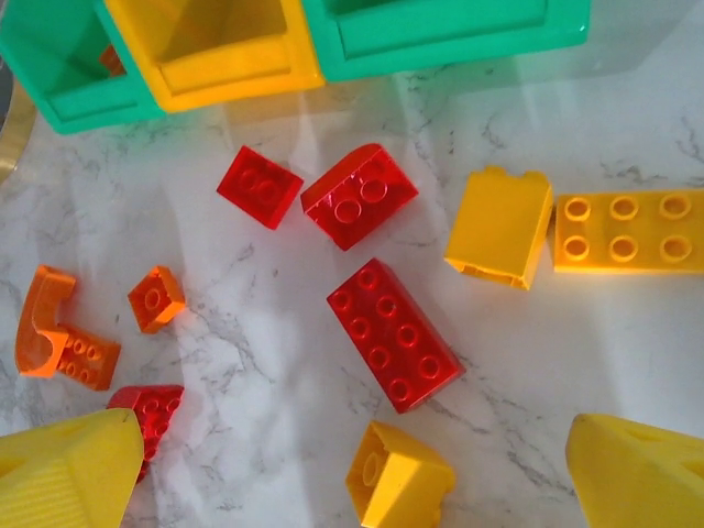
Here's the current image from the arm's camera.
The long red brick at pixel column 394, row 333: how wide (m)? 0.033 metres
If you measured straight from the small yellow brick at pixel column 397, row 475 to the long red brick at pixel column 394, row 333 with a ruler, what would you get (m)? 0.056 metres
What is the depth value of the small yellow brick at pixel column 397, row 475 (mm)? 168 millimetres
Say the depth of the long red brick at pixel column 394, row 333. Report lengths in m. 0.187 metres
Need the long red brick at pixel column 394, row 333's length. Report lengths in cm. 6.3 centimetres
